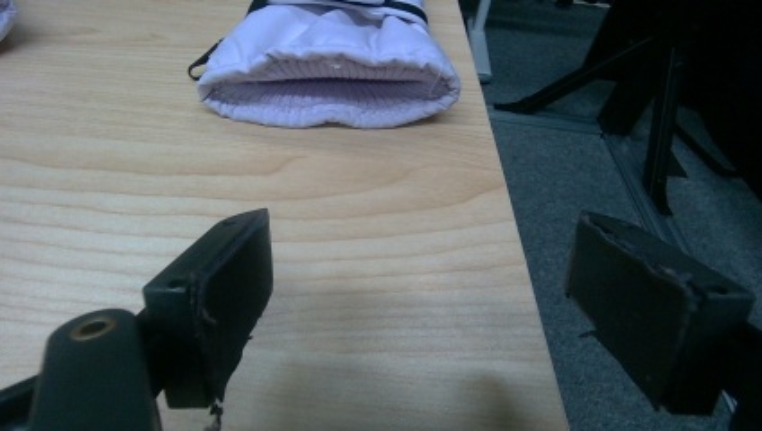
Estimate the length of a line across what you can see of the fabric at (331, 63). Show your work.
Actual span ≈ 10.6 cm
Endpoints: (207, 63), (450, 63)
Span in pixels = 450 - 207 = 243 px
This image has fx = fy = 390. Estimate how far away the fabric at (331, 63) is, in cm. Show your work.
Distance = focal length × actual span / span in pixels = 390 × 10.6 / 243 = 17.0 cm
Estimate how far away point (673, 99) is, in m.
1.032
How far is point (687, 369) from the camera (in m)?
0.065
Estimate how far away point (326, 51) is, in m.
0.164
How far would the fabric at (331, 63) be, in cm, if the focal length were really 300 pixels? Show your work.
Distance = focal length × actual span / span in pixels = 300 × 10.6 / 243 = 13.1 cm
